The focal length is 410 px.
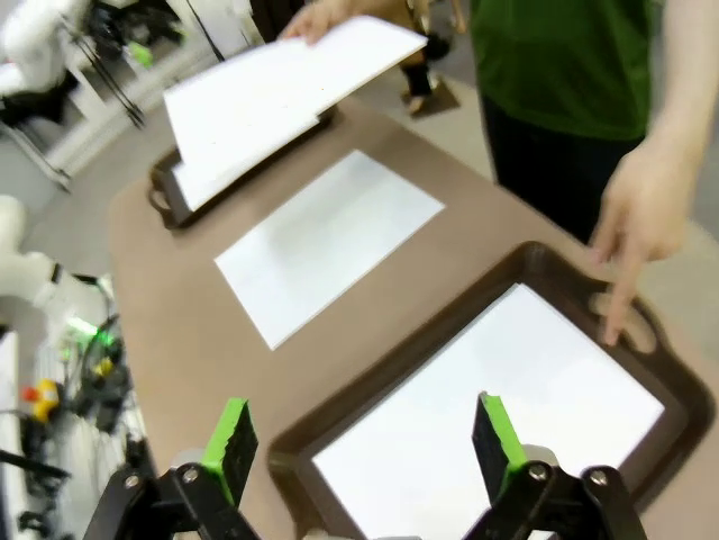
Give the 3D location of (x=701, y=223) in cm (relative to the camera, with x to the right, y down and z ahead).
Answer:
(140.9, -24.7, 124.3)

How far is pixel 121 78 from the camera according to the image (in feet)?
11.151

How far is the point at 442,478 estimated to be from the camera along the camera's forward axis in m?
0.347

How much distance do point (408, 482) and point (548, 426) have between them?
0.144m

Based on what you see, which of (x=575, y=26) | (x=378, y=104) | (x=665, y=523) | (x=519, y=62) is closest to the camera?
(x=665, y=523)

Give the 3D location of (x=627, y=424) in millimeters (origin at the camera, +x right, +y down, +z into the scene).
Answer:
(253, 135, 311)

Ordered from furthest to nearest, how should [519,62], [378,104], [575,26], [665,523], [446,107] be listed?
1. [378,104]
2. [446,107]
3. [519,62]
4. [575,26]
5. [665,523]

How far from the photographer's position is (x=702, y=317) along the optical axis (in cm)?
107.3

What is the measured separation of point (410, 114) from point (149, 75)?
3254mm

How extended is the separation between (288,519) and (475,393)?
237mm

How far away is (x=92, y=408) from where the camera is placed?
28.58 inches

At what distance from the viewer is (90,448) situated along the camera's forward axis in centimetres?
67.8

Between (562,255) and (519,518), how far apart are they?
39.1 centimetres

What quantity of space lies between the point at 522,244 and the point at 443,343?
5.55 inches

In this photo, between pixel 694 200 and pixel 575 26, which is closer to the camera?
pixel 575 26

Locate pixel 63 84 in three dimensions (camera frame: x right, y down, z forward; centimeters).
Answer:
(-316.8, -209.9, 307.8)

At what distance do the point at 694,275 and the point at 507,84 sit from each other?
3.977ft

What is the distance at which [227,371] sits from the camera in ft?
1.634

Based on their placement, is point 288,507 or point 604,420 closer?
point 604,420

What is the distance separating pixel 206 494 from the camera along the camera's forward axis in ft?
0.274

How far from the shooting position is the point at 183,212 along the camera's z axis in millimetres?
715

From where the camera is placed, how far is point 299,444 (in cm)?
40.2

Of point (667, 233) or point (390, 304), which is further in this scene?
point (390, 304)
